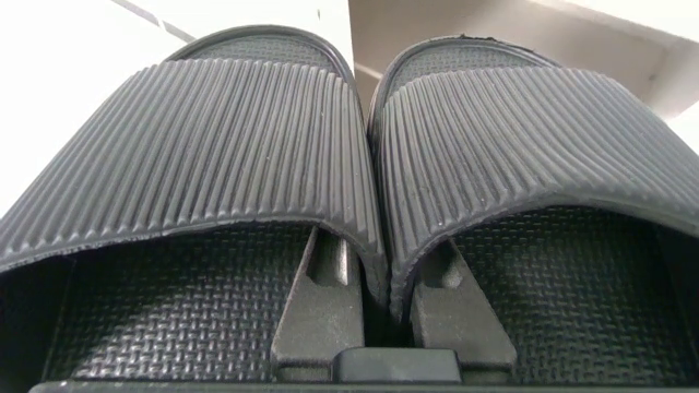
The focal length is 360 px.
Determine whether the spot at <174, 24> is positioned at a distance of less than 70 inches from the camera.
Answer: Yep
